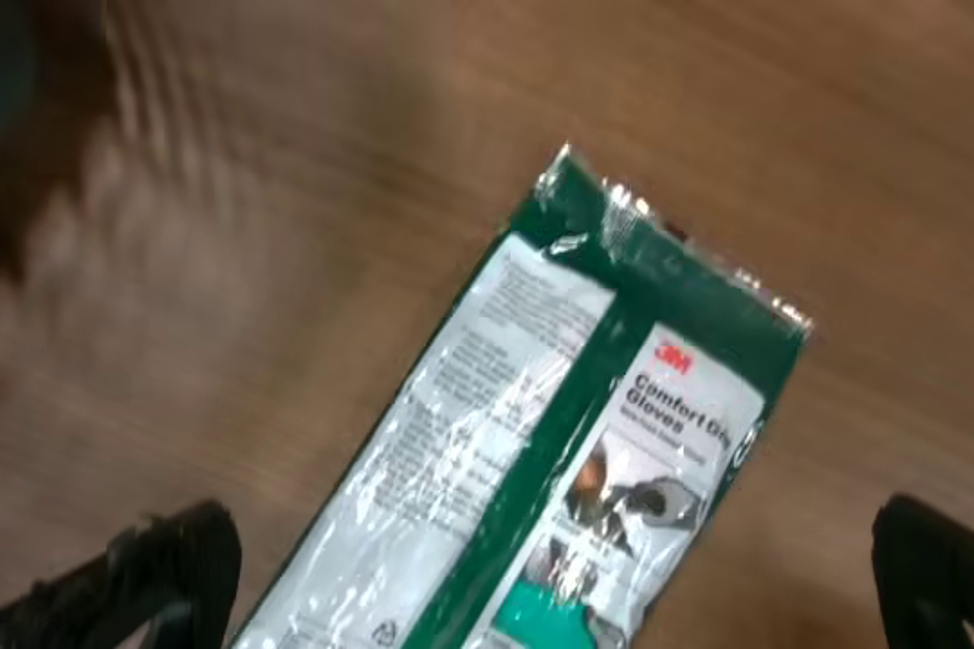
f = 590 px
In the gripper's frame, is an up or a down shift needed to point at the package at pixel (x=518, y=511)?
down

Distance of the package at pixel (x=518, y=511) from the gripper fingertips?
around 0.136 metres

